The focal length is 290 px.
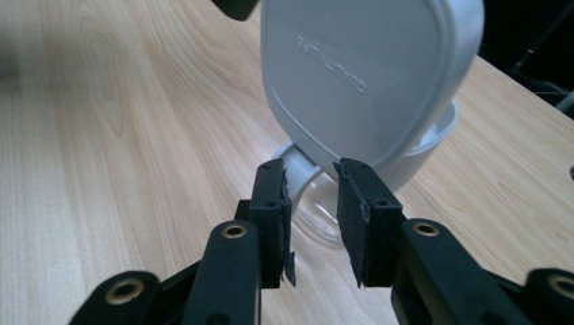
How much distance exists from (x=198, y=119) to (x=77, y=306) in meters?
0.164

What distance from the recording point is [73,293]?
0.172 metres

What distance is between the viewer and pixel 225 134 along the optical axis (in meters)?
0.263

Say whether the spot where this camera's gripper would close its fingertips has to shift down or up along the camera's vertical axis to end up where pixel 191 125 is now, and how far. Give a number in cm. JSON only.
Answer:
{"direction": "up", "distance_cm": 4.2}

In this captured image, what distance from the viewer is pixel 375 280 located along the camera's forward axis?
8.0cm

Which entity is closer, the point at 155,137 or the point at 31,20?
the point at 155,137

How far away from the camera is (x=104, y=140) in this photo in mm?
242

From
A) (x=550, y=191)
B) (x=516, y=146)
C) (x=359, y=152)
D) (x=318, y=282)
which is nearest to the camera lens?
(x=359, y=152)

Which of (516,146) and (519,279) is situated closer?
(519,279)

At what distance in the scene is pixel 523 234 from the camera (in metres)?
0.240

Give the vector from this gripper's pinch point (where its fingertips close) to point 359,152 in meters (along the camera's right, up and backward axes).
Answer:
(0.026, 0.013, -0.026)

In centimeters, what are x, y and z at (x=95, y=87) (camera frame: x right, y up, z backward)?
(-18.2, 7.3, -27.8)

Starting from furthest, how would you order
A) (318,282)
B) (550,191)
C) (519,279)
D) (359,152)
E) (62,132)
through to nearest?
(550,191)
(62,132)
(519,279)
(318,282)
(359,152)

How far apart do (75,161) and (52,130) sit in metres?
0.042

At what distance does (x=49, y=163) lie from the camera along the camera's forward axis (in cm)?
22.2

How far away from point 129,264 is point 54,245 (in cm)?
5.0

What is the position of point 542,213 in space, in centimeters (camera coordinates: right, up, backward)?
(22.6, -4.4, -25.6)

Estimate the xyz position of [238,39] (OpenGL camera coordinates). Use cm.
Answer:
(-5.7, 15.2, -36.0)

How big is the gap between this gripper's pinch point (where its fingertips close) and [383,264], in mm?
42

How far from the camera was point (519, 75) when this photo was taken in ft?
5.464

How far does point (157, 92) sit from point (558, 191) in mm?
393

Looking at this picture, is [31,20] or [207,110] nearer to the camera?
[207,110]

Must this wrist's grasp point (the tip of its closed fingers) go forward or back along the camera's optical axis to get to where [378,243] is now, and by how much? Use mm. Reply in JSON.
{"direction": "back", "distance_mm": 35}

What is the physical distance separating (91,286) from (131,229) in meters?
0.040

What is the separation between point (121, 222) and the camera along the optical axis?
0.201 metres

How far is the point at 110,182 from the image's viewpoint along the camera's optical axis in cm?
21.9

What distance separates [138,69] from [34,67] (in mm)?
93
